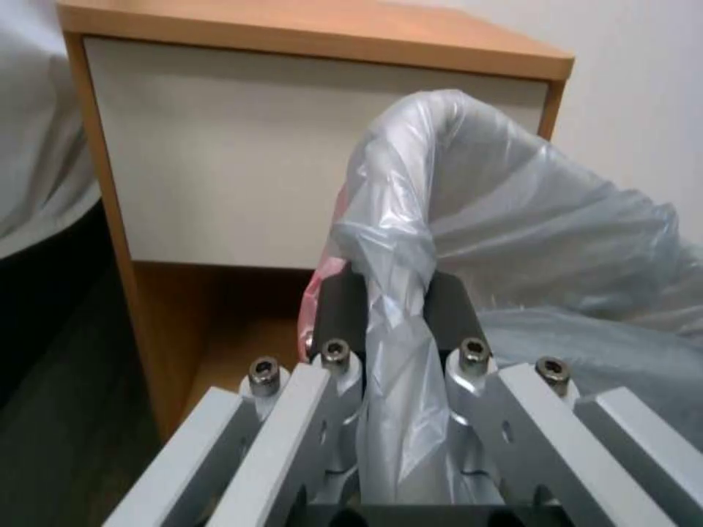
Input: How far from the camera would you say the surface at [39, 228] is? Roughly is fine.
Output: 0.30 metres
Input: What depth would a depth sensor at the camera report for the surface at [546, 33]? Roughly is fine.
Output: 0.58 metres
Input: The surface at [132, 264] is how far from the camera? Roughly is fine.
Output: 0.34 metres
